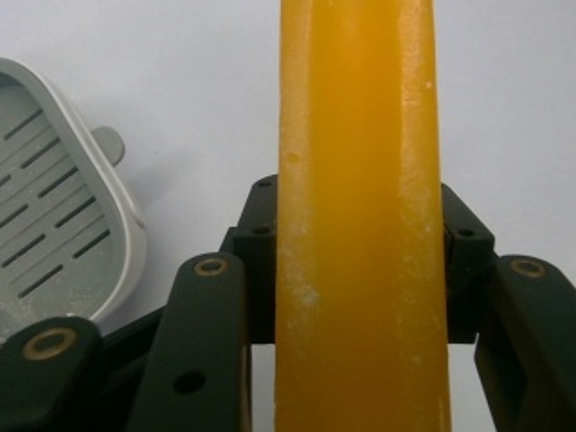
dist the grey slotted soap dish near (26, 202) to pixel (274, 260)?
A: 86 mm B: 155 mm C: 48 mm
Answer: B
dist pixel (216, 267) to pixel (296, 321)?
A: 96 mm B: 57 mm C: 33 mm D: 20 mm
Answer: D
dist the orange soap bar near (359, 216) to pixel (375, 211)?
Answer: 3 mm
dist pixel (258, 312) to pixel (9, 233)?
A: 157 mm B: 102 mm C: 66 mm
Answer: A
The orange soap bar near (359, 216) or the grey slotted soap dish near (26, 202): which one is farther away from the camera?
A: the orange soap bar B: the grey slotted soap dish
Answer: B
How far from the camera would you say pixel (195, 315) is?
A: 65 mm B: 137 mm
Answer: A
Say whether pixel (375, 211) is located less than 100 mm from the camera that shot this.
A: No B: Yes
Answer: B
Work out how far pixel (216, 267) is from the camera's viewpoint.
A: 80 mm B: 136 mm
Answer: A
